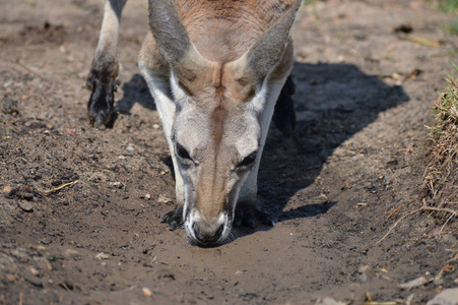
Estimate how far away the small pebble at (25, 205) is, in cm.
854.7
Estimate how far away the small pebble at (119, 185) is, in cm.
1003.1
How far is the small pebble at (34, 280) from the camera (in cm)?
678.5
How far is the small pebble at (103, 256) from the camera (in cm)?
782.8
